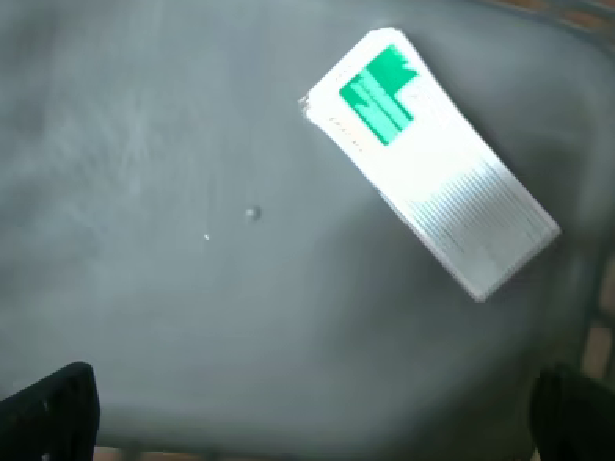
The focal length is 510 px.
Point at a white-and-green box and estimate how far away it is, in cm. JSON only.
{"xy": [430, 162], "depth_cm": 22.5}
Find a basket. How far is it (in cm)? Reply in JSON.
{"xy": [47, 162], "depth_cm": 22.4}
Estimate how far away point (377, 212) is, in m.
0.25
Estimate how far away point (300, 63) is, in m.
0.23
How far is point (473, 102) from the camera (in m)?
0.25
